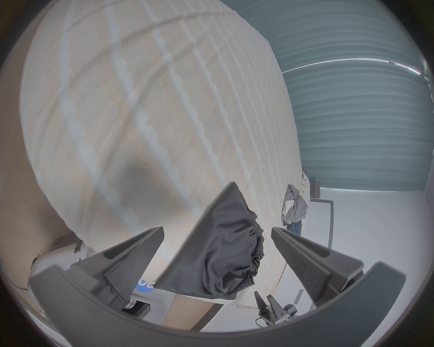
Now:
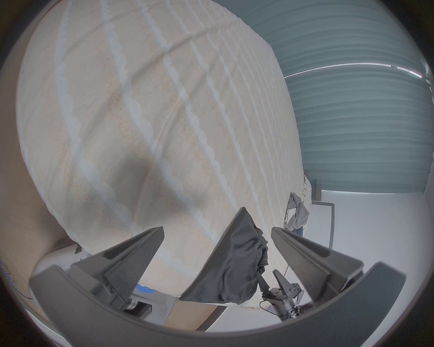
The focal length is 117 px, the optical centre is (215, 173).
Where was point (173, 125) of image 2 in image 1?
[154, 79]
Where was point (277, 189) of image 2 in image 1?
[273, 176]
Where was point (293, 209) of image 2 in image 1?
[291, 201]
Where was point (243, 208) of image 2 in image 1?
[233, 183]
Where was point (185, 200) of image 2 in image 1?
[158, 153]
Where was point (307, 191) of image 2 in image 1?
[305, 187]
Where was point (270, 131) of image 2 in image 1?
[264, 113]
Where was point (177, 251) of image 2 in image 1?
[145, 216]
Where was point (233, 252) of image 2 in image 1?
[219, 231]
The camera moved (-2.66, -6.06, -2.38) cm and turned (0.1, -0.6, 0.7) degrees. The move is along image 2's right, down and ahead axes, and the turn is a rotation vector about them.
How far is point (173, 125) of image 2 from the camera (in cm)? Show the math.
In image 1: (154, 79)
Lens distortion: too large to triangulate
Estimated depth ≈ 14.4 cm
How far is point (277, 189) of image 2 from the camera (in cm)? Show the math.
In image 1: (273, 176)
Lens distortion: too large to triangulate
Estimated depth ≈ 45.7 cm
